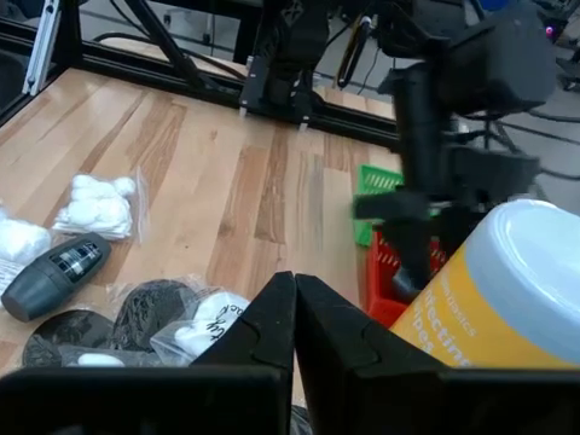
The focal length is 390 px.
Input: Suppose the lens faces south horizontally: is the white lid more to the west or east of the image centre?
Output: West.
Input: In a per-half count of items, which half's total, right or left, does the white lid add to?
Output: Right.
